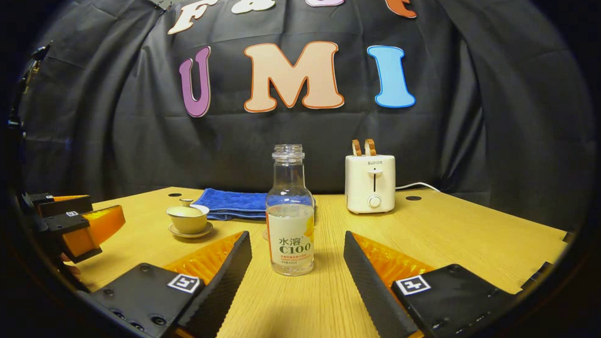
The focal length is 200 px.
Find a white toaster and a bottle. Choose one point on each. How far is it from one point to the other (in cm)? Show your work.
White toaster: pixel (371, 183), depth ≈ 45.3 cm
Bottle: pixel (290, 215), depth ≈ 21.7 cm
Offset across the image ≈ 17.9 cm
Depth offset = 45.3 - 21.7 = 23.6 cm
Total distance = sqrt(offset across the image^2 + depth offset^2) = sqrt(17.9^2 + 23.6^2) = 29.6 cm
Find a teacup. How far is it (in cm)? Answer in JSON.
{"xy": [188, 220], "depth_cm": 29.3}
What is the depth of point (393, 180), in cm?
45.0
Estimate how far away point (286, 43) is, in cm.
68.2
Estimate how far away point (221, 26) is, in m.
0.71
